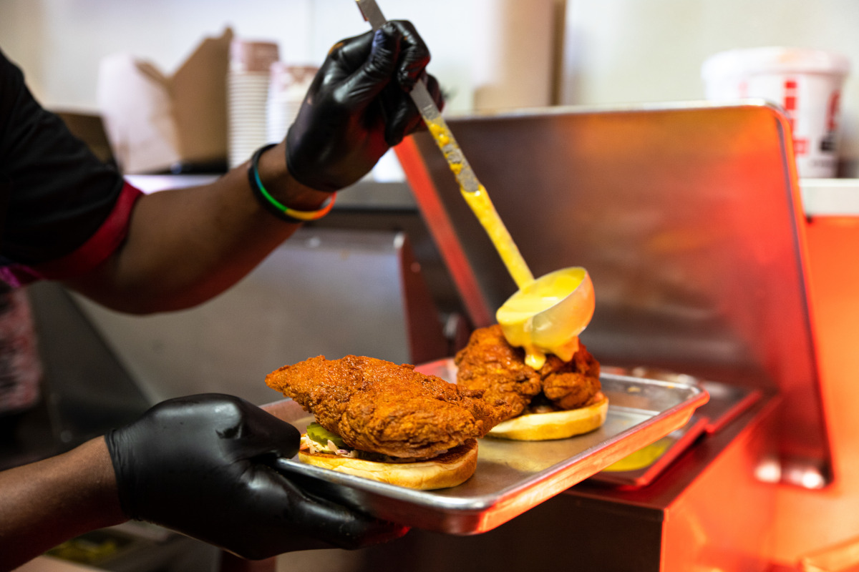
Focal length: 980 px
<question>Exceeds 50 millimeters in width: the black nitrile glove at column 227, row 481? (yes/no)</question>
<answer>Yes.</answer>
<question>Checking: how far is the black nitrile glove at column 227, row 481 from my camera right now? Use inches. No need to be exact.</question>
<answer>Roughly 25 inches.</answer>
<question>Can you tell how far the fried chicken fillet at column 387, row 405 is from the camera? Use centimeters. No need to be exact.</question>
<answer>Roughly 65 centimeters.</answer>
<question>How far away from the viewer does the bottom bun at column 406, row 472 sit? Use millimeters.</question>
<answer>Roughly 632 millimeters.</answer>
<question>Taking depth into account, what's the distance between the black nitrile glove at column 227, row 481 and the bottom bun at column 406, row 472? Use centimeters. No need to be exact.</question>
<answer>Roughly 12 centimeters.</answer>
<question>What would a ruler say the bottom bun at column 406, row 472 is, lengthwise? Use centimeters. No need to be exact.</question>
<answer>Roughly 12 centimeters.</answer>
